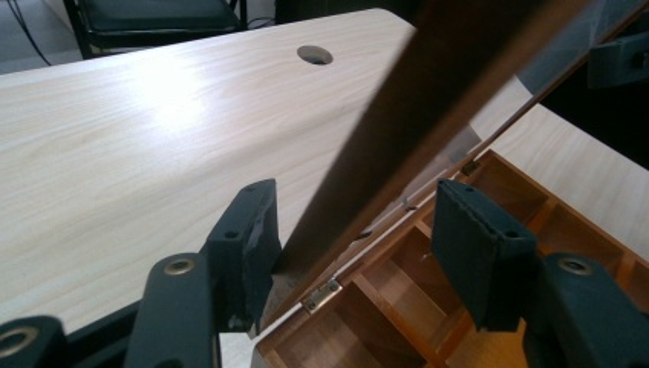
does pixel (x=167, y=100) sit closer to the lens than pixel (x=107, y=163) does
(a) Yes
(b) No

b

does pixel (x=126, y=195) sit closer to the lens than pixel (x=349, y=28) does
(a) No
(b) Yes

b

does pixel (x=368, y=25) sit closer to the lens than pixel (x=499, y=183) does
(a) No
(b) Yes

a

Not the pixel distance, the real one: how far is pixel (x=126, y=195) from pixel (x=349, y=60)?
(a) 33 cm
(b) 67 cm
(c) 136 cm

a

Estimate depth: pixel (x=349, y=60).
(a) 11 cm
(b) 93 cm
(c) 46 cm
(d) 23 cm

c

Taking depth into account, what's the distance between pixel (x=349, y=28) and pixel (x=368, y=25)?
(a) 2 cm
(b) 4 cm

b

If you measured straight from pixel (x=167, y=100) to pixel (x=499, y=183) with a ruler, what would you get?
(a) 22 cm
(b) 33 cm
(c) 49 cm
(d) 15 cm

b

